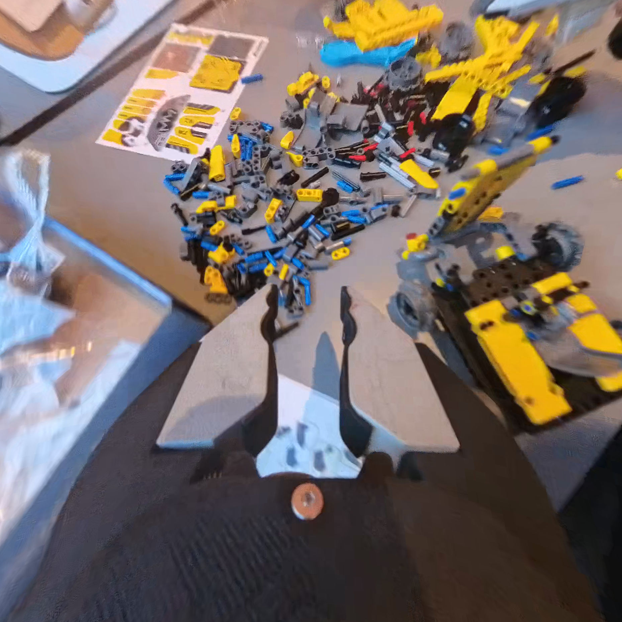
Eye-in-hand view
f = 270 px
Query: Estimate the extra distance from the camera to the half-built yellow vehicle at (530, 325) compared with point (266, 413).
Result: 98 mm
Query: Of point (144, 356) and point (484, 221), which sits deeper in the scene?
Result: point (484, 221)
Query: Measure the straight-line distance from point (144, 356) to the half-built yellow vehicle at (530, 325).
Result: 240 mm
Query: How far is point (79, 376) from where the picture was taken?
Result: 208 mm
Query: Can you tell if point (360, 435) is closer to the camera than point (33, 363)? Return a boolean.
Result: true
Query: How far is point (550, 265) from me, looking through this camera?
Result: 196 mm
